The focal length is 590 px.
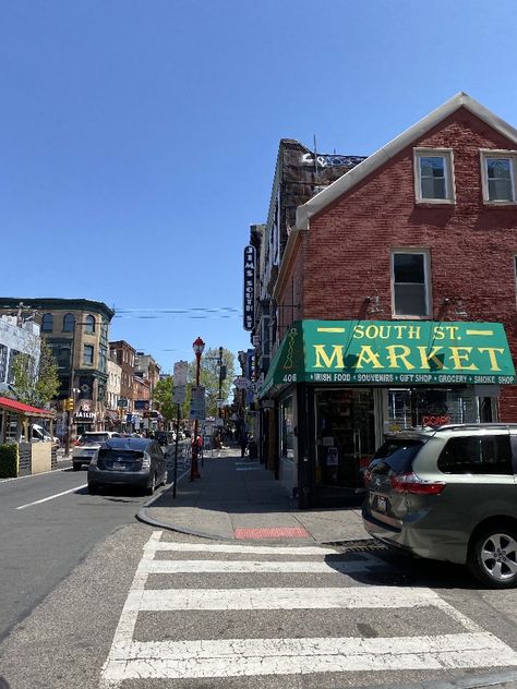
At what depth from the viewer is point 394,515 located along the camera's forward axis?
22.6 ft

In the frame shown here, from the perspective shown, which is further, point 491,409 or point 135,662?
point 491,409

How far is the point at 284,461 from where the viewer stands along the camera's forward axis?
675 inches

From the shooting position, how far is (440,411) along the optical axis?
1306 cm

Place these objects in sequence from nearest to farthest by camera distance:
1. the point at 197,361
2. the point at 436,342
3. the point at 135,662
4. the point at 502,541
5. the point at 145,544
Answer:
1. the point at 135,662
2. the point at 502,541
3. the point at 145,544
4. the point at 436,342
5. the point at 197,361

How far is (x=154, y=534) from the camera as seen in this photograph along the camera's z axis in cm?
960

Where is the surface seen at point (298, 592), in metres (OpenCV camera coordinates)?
(0.43, 2.68, 6.33)

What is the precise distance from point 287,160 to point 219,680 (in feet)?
65.6

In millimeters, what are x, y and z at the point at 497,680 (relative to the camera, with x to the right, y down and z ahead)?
(1700, 2389, 4164)

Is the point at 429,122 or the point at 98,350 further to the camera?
the point at 98,350

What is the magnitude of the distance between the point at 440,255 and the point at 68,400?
28417 millimetres

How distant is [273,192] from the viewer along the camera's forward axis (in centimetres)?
2525

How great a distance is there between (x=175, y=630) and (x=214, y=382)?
58.9m

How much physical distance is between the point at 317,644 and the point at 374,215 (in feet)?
36.1

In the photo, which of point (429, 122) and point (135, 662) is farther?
point (429, 122)

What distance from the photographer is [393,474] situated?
7.05m

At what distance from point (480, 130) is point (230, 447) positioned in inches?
1631

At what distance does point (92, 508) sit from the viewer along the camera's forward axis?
42.0 ft

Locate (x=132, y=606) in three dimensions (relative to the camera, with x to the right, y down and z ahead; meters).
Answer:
(-1.24, 2.58, 5.76)

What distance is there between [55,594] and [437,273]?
1093 cm

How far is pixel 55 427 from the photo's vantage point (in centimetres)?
5722

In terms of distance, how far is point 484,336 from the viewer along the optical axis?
13.2 metres

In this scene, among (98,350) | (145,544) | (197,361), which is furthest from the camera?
(98,350)
